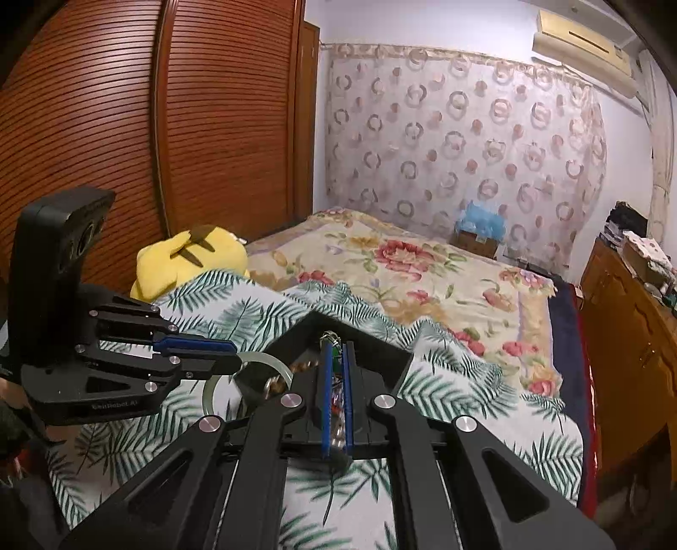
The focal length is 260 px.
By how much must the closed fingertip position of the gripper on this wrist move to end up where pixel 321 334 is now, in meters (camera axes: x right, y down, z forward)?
(-0.020, 0.022, 0.177)

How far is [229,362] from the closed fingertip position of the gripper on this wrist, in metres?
0.08

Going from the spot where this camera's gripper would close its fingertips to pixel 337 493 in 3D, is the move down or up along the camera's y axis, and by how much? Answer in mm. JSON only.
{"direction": "down", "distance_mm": 149}

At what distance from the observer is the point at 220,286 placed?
0.43 meters

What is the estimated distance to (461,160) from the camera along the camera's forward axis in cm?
160.4

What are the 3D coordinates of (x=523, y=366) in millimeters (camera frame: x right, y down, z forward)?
(564, 245, 614)

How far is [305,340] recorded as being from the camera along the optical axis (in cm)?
30.6

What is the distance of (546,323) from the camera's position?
779mm

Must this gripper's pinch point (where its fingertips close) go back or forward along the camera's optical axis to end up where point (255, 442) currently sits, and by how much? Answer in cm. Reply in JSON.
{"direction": "back", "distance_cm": 7.0}

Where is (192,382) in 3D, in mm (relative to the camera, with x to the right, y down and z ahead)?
(-176, 118, 266)

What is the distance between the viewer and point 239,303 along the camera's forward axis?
15.62 inches

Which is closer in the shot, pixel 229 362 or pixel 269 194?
pixel 229 362

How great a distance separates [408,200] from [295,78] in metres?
1.30

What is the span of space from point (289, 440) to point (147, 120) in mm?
1008

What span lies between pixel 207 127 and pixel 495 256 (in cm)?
193.6

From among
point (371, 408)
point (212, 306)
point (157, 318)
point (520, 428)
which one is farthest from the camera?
point (212, 306)

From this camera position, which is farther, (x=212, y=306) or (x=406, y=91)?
(x=406, y=91)

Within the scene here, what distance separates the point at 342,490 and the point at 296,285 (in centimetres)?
75.2

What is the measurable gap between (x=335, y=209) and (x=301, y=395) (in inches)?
59.99

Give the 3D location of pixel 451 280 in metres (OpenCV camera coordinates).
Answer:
(0.474, -0.020, 1.015)

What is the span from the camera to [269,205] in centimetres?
123.7

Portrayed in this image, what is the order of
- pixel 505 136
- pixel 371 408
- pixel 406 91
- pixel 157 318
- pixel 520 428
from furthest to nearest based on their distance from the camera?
pixel 406 91, pixel 505 136, pixel 520 428, pixel 157 318, pixel 371 408

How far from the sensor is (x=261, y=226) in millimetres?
1238

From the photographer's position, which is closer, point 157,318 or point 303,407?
point 303,407

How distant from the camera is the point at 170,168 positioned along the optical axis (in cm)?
70.7

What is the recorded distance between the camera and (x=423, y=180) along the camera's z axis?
1.83 meters

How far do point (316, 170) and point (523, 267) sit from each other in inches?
76.37
